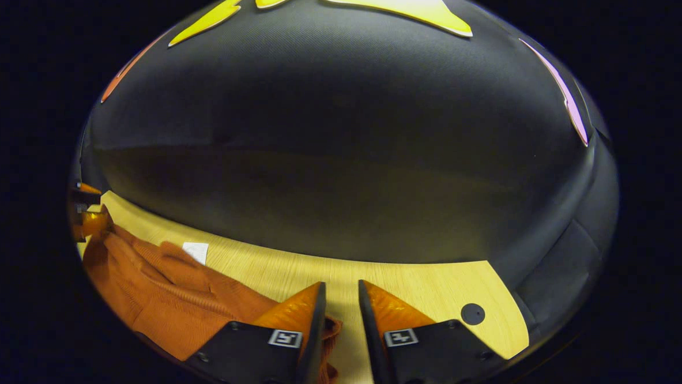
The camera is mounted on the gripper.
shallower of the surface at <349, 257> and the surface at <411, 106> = the surface at <411, 106>
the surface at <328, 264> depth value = 229 millimetres
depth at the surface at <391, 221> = 196 millimetres
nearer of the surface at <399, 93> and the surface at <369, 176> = the surface at <399, 93>
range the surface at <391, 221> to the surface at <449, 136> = 118 millimetres
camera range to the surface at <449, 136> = 137 millimetres
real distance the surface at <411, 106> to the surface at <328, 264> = 226 millimetres
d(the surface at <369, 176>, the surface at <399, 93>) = 87 millimetres
